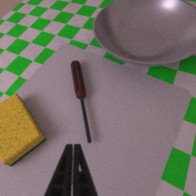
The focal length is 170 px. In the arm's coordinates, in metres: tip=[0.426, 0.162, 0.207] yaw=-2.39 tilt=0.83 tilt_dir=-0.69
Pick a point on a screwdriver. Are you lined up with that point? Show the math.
Screwdriver: at (80, 92)
Spot straight below the gripper: (91, 173)
Gap right in the picture ≈ -0.009 m
Gap up in the picture ≈ 0.109 m
Picture right, in the arm's axes = (cos(yaw), sin(yaw)) = (cos(-2.39), sin(-2.39)) = (-0.731, -0.683)
Picture up, in the arm's axes = (-sin(yaw), cos(yaw)) = (0.683, -0.731)
Move = gap right × picture right + gap up × picture up = -0.009 × (-0.731, -0.683) + 0.109 × (0.683, -0.731) = (0.081, -0.074) m
Goal = tip + move = (0.426, 0.162) + (0.081, -0.074) = (0.507, 0.088) m
Distance to move = √(0.081² + (-0.074)²) = 0.110 m
Lined up (within 0.02 m)? 0.110 ≥ 0.02, so no
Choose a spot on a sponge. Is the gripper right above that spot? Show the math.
Sponge: at (13, 130)
Spot straight below the gripper: (91, 173)
Gap right in the picture ≈ -0.103 m
Gap up in the picture ≈ 0.054 m
Picture right, in the arm's axes = (cos(yaw), sin(yaw)) = (cos(-2.39), sin(-2.39)) = (-0.731, -0.683)
Picture up, in the arm's axes = (-sin(yaw), cos(yaw)) = (0.683, -0.731)
Move = gap right × picture right + gap up × picture up = -0.103 × (-0.731, -0.683) + 0.054 × (0.683, -0.731) = (0.112, 0.031) m
Goal = tip + move = (0.426, 0.162) + (0.112, 0.031) = (0.538, 0.193) m
Distance to move = √(0.112² + 0.031²) = 0.116 m
Lined up (within 0.02 m)? 0.116 ≥ 0.02, so no
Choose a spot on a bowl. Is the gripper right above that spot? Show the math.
Bowl: at (149, 29)
Spot straight below the gripper: (91, 173)
Gap right in the picture ≈ 0.135 m
Gap up in the picture ≈ 0.251 m
Picture right, in the arm's axes = (cos(yaw), sin(yaw)) = (cos(-2.39), sin(-2.39)) = (-0.731, -0.683)
Picture up, in the arm's axes = (-sin(yaw), cos(yaw)) = (0.683, -0.731)
Move = gap right × picture right + gap up × picture up = 0.135 × (-0.731, -0.683) + 0.251 × (0.683, -0.731) = (0.073, -0.276) m
Goal = tip + move = (0.426, 0.162) + (0.073, -0.276) = (0.499, -0.114) m
Distance to move = √(0.073² + (-0.276)²) = 0.285 m
Lined up (within 0.02 m)? 0.285 ≥ 0.02, so no
